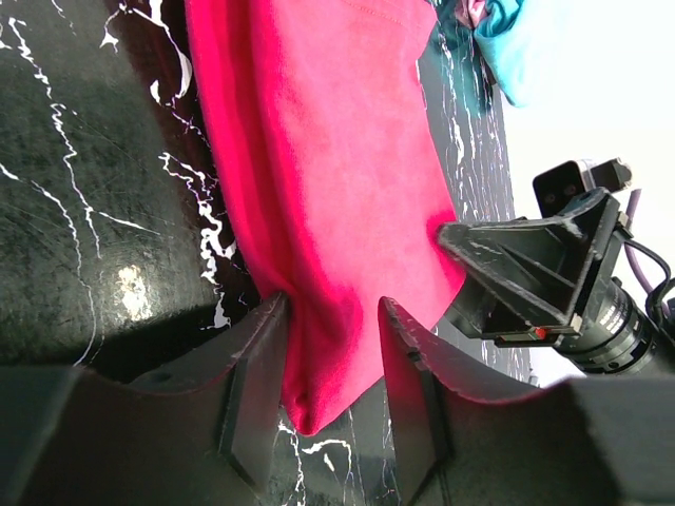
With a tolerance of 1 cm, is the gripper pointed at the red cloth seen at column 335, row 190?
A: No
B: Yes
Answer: A
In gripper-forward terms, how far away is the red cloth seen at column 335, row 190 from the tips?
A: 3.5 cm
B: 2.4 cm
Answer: A
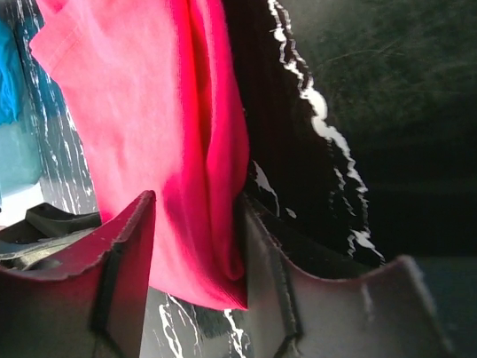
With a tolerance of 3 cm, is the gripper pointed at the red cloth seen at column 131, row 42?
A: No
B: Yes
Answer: A
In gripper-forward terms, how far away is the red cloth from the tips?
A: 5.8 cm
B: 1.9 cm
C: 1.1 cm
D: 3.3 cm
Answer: A
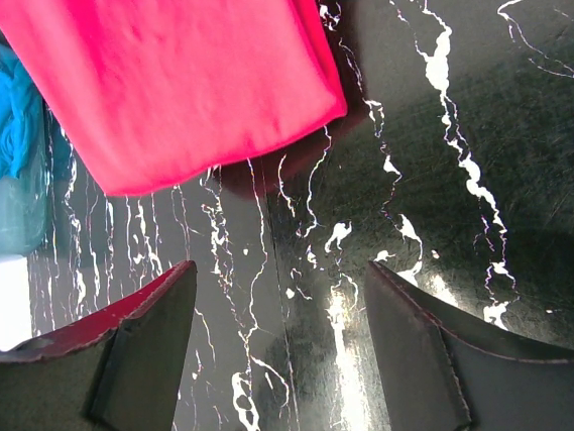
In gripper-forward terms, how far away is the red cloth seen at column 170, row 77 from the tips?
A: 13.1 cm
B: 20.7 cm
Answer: A
